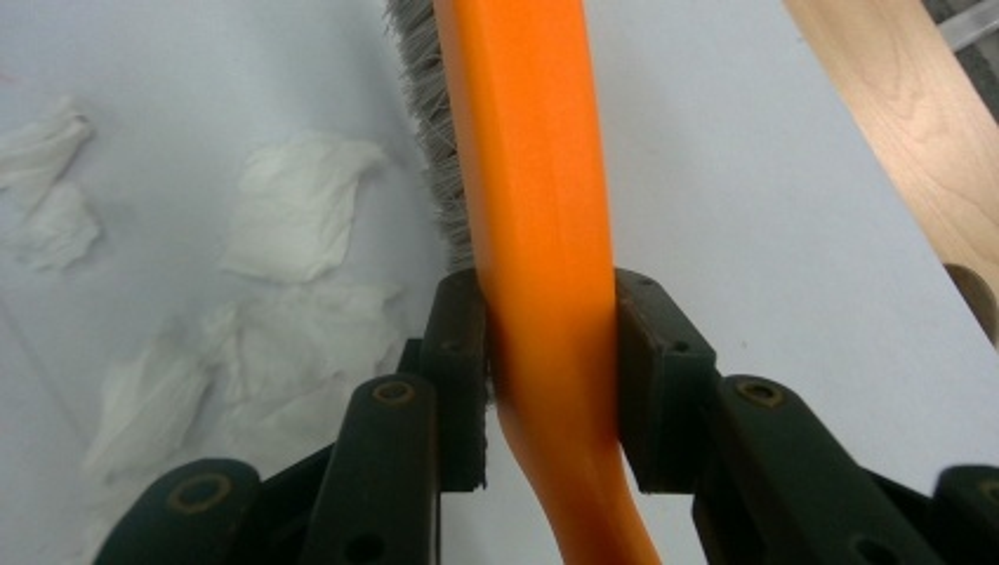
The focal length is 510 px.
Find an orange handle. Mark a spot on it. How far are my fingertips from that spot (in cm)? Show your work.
Where the fingertips would meet: at (539, 311), depth ~ 11.2 cm
Orange handle: at (512, 41), depth ~ 7.8 cm
Ahead = object depth - fingertip depth = 7.8 - 11.2 = -3.4 cm
Right of the fingertips ~ -0.7 cm
Down from the fingertips ~ -4.4 cm
Distance = sqrt(ahead**2 + right**2 + down**2) = sqrt((-3.4)**2 + (-0.7)**2 + (-4.4)**2) = 5.6 cm
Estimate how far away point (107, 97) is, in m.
0.16
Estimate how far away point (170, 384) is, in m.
0.15
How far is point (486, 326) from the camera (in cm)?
9.3
